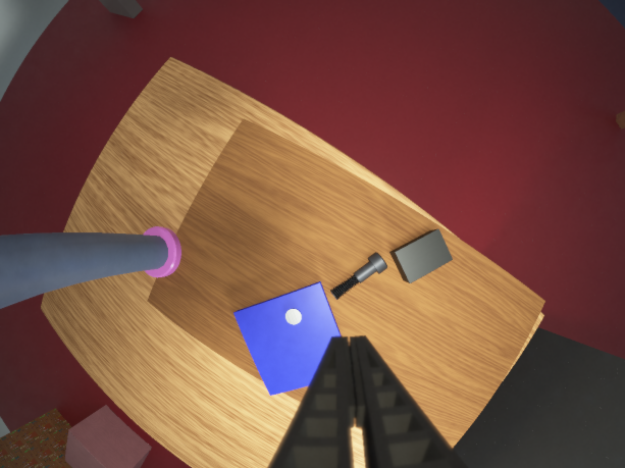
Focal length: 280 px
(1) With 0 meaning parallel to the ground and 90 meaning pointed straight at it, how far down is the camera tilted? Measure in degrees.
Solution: 85 degrees
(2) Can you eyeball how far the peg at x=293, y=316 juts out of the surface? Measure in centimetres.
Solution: 0.6 cm
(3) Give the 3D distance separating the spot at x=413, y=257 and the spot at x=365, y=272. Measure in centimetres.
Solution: 7.5 cm
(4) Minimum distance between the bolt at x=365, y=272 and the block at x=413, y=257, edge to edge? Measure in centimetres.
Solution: 1.6 cm
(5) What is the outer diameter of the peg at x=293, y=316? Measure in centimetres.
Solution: 2.5 cm
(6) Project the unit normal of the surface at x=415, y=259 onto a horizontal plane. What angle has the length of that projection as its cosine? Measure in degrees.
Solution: 90 degrees
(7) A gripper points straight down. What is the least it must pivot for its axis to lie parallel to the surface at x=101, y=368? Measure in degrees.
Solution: 90 degrees
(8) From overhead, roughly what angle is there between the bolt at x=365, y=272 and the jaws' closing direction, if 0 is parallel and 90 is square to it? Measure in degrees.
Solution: 36 degrees
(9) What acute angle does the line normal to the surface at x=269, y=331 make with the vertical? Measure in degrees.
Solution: 0 degrees
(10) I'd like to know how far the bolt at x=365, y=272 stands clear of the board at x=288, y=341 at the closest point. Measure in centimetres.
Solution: 1.0 cm
